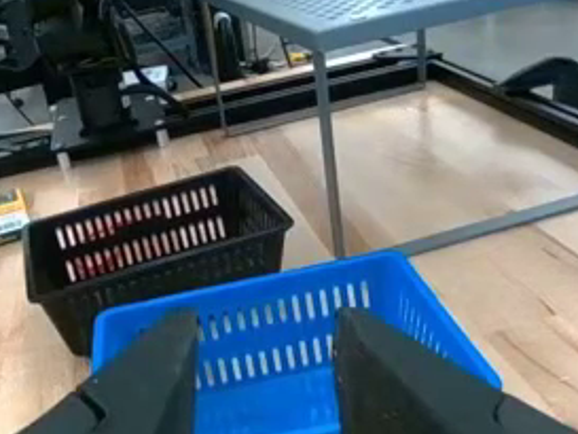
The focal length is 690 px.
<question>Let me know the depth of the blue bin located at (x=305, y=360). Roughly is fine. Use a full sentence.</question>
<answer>The blue bin located at (x=305, y=360) is at a depth of 36 cm.</answer>
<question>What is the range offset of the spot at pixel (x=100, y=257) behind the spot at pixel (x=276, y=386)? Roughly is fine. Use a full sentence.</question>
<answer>The camera's distance to the spot at pixel (x=100, y=257) is greater than its distance to the spot at pixel (x=276, y=386) by 12 cm.</answer>
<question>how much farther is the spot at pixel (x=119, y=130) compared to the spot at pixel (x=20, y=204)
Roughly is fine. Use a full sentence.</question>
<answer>Behind the spot at pixel (x=20, y=204), at a greater camera distance, sits the spot at pixel (x=119, y=130), by 12 cm.</answer>
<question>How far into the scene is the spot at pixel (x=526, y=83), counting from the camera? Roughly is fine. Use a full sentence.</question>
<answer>In this image, the depth of the spot at pixel (x=526, y=83) is roughly 66 cm.</answer>
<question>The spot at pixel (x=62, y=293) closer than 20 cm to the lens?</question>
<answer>no</answer>
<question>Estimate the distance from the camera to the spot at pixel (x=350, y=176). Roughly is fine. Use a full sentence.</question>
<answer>The image puts the spot at pixel (x=350, y=176) at a depth of 58 cm.</answer>
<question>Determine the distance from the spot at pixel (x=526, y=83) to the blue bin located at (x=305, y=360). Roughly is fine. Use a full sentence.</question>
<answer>The distance from the spot at pixel (x=526, y=83) to the blue bin located at (x=305, y=360) is 42 cm.</answer>
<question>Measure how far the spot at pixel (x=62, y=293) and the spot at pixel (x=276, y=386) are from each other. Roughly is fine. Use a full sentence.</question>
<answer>Taking depth into account, the spot at pixel (x=62, y=293) and the spot at pixel (x=276, y=386) are 12 cm apart.</answer>
